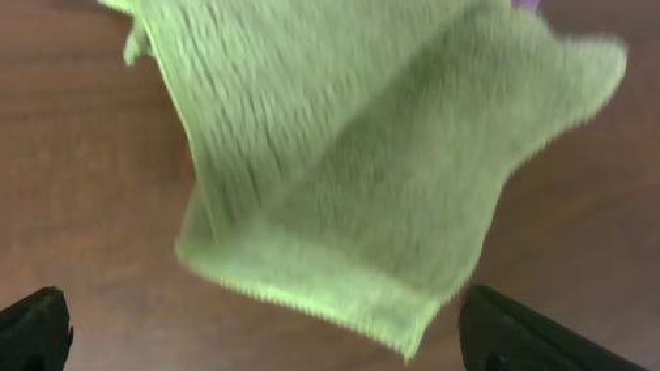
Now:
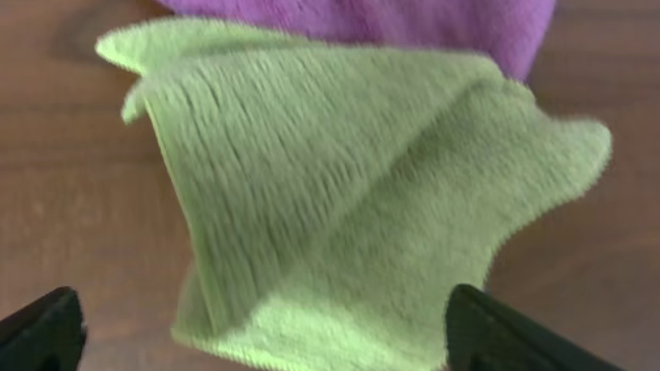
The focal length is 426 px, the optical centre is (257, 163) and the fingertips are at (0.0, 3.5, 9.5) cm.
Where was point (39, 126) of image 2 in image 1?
[43, 75]
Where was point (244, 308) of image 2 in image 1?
[244, 214]
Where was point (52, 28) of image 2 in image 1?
out of view
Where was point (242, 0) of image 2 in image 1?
out of view
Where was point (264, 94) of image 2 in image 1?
[262, 13]
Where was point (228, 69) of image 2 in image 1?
out of view
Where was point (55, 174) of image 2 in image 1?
[60, 122]
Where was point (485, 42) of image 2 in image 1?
out of view
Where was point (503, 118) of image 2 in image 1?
[511, 36]
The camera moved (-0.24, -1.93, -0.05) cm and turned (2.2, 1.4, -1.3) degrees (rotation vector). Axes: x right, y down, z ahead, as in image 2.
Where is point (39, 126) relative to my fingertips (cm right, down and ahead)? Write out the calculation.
Match in image 1: (43, 75)
Lens distortion: small
Without the rotation = (43, 75) rotated by (-2.2, -1.4, 1.3) degrees = (33, 86)
Parallax in y = 86 - 126 = -40 px
Pixels from centre = 86 - 163 = -77 px
Depth = (focal length * move down - pixels from centre * move ahead) / parallax = (426 * (-1.93) - (-77) * (-0.05)) / (-40) = (-822.18 - 3.85) / (-40) = -826.03 / (-40) = 20.7 cm
Right of the camera = (x - centre x) * depth / focal length = (39 - 257) * 20.7 / 426 = -10.6 cm
Down from the camera = (y - centre y) * depth / focal length = (126 - 163) * 20.7 / 426 = -1.8 cm
Offset = (right, down, depth) - fingertips = (-10.6, -1.8, 20.7) - (0.0, 3.5, 9.5) = (-10.6, -5.3, 11.2) cm
Would closing now pinch that exact spot? no
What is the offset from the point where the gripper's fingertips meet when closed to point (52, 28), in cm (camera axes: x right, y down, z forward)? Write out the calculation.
Match in image 1: out of view, so can't triangulate
Estimated depth: about 21.5 cm
Right of the camera = (x - centre x) * depth / focal length = (52 - 257) * 21.5 / 426 = -10.3 cm
Down from the camera = (y - centre y) * depth / focal length = (28 - 163) * 21.5 / 426 = -6.8 cm
Offset = (right, down, depth) - fingertips = (-10.3, -6.8, 21.5) - (0.0, 3.5, 9.5) = (-10.3, -10.3, 12.0) cm
Would closing now pinch that exact spot? no
